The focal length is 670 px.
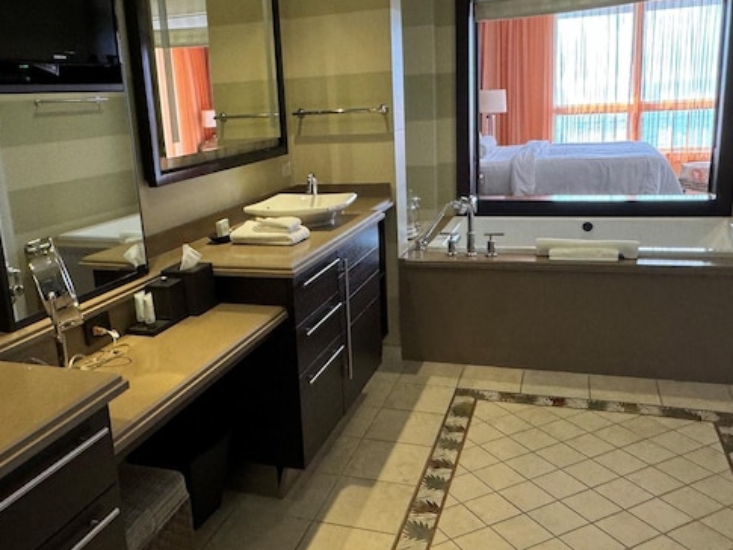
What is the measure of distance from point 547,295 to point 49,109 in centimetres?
241

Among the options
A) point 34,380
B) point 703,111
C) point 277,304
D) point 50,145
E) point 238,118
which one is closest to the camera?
point 34,380

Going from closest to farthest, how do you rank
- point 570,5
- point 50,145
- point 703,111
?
point 50,145, point 570,5, point 703,111

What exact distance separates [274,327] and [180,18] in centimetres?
125

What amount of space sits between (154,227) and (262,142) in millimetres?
898

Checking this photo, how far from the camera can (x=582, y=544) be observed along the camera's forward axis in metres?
2.16

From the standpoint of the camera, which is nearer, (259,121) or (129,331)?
(129,331)

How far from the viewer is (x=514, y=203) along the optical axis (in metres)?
4.61

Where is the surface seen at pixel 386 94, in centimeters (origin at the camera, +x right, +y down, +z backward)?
(9, -88, -326)

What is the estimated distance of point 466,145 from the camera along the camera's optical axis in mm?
4523

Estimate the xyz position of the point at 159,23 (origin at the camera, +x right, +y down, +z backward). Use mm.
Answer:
(-736, -894, -2307)

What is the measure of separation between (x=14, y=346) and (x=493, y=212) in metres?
3.58

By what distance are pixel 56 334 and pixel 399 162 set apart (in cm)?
212

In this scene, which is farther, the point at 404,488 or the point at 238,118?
the point at 238,118

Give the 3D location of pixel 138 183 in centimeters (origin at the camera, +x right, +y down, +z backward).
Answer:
(-76, -30, -216)

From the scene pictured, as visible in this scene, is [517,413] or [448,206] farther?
[448,206]

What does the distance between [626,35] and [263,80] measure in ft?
18.6

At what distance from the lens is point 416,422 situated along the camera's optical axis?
116 inches

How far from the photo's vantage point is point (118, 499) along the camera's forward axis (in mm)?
1365

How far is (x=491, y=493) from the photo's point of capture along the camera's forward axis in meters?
2.43

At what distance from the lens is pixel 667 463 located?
2.60m

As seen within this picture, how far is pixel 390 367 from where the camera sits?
3502 mm

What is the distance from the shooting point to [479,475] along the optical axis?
2538mm
